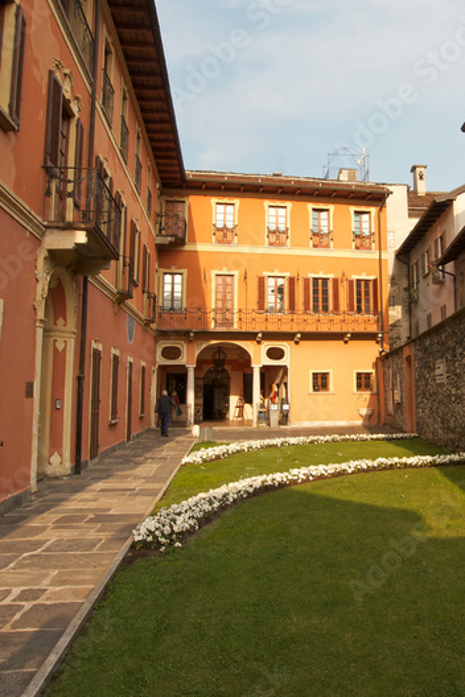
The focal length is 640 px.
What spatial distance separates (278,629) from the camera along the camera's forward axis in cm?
432

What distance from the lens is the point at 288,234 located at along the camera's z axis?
95.4ft

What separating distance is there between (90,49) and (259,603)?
11554 mm

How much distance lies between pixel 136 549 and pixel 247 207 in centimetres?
2410

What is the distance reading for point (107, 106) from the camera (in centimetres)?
1468

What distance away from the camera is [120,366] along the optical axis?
17.3 meters

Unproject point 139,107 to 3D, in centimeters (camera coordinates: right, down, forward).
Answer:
(-277, -733, 1936)

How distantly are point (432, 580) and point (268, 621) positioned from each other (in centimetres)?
149

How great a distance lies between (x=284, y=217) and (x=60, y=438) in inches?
780

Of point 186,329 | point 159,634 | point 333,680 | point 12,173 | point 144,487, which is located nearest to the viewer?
point 333,680

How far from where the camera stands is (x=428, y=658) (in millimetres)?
3771

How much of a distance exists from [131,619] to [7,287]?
5061 mm

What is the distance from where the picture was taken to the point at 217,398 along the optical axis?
105 feet

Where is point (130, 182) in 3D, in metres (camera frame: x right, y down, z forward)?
(-2.82, -4.70, 18.18)

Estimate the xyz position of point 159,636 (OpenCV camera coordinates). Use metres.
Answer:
(-0.45, 1.86, 4.37)

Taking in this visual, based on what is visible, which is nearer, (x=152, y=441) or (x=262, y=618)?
(x=262, y=618)

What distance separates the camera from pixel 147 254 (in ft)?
76.9

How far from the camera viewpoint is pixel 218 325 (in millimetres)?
28549

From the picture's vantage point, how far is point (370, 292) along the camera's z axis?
28973 mm

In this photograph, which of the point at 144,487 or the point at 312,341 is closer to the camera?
the point at 144,487

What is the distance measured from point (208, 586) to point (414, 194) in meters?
31.1

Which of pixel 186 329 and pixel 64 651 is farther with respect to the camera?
pixel 186 329

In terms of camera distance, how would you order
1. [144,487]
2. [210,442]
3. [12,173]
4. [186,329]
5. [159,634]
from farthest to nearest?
[186,329] → [210,442] → [144,487] → [12,173] → [159,634]
